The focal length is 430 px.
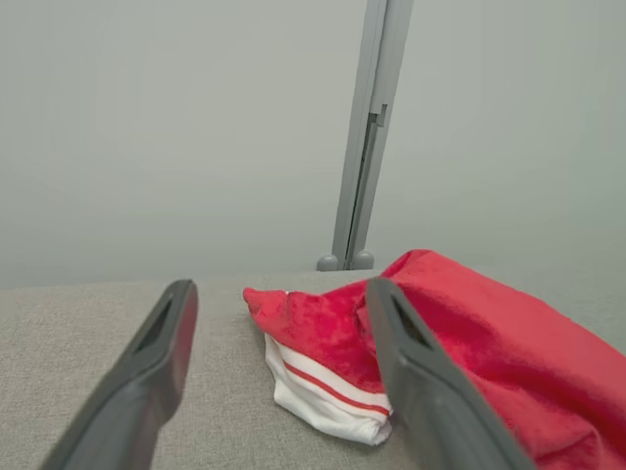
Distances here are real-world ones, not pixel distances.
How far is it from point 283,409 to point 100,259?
1.712 feet

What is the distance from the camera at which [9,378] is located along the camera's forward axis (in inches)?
10.60

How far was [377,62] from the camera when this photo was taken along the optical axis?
2.182 feet

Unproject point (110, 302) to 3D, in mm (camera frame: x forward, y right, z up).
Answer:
(370, -180, -60)

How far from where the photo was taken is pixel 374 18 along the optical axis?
0.633 metres

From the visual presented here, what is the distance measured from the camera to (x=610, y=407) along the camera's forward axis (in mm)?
219

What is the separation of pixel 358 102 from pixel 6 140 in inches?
19.93

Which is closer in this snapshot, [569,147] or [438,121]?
[438,121]

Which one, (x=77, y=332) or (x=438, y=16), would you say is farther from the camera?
(x=438, y=16)

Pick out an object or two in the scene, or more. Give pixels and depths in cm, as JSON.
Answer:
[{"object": "red garment", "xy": [519, 380], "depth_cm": 21.5}]

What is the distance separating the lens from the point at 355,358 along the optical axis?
0.262 metres

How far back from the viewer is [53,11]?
0.524 m

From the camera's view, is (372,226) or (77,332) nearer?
(77,332)

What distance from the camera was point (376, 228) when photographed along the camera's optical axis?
79.4 centimetres

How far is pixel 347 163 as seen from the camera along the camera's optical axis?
0.716m

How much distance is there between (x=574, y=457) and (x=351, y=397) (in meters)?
0.120

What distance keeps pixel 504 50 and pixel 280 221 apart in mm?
449

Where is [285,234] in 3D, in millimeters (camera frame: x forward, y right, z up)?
(738, -48, 1)
